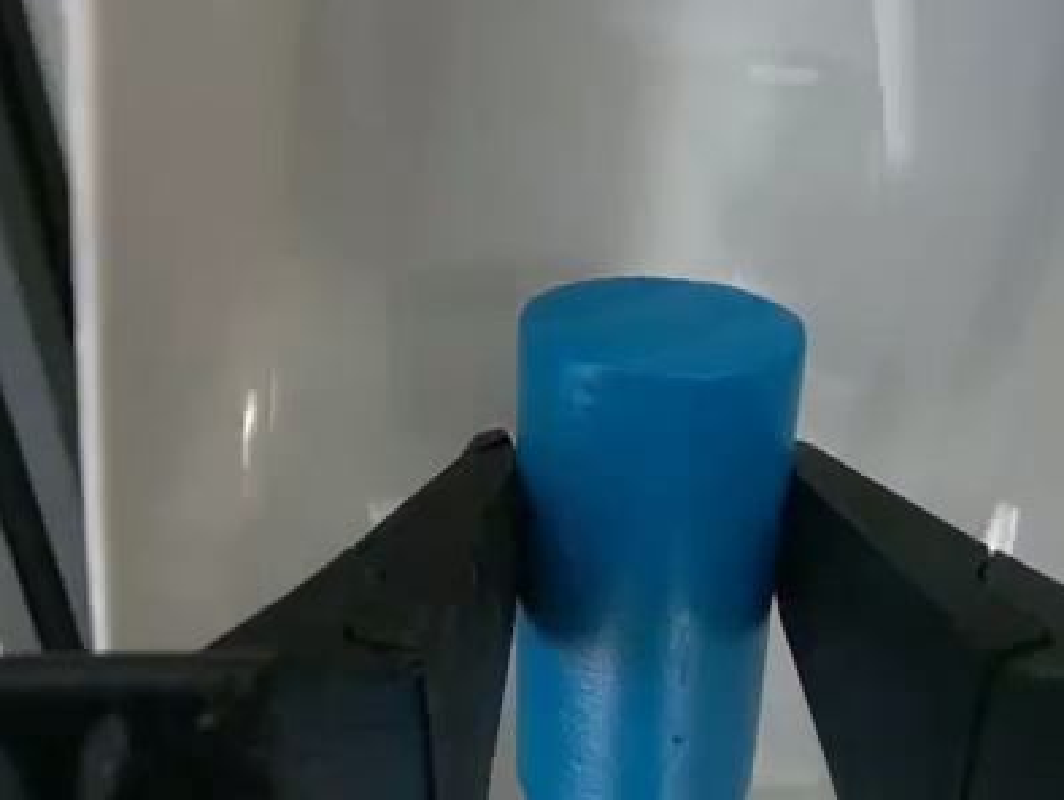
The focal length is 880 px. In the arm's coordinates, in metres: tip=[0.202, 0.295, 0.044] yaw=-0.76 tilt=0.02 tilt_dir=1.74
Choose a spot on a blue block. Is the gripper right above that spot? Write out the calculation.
Blue block: at (657, 436)
Going straight down, the gripper lands at: (647, 474)
Error right in the picture ≈ 0.000 m
Error up in the picture ≈ 0.015 m
Picture right, in the arm's axes = (cos(yaw), sin(yaw)) = (cos(-0.76), sin(-0.76)) = (0.725, -0.689)
Picture up, in the arm's axes = (-sin(yaw), cos(yaw)) = (0.689, 0.725)
Move = error right × picture right + error up × picture up = 0.000 × (0.725, -0.689) + 0.015 × (0.689, 0.725) = (0.010, 0.011) m
Goal = tip + move = (0.202, 0.295) + (0.010, 0.011) = (0.212, 0.306) m
Distance to move = √(0.010² + 0.011²) = 0.015 m
Lined up (within 0.02 m)? 0.015 < 0.02, so yes
